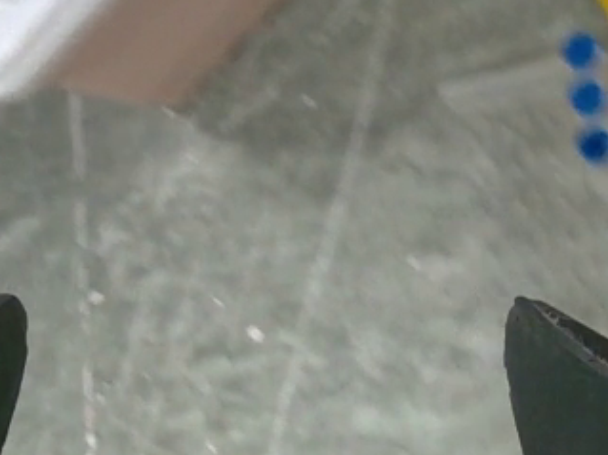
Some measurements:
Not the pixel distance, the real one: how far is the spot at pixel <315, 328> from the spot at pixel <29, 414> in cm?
Approx. 20.2 centimeters
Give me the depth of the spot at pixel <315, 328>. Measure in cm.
Approx. 44.2 centimeters
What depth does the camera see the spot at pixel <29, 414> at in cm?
Approx. 51.6 centimeters
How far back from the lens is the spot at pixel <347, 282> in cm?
Approx. 43.7 centimeters
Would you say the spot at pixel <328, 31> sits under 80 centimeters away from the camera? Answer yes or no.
Yes
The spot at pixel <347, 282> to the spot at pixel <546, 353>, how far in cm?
Approx. 31.4 centimeters
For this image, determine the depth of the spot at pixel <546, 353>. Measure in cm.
Approx. 12.4 centimeters
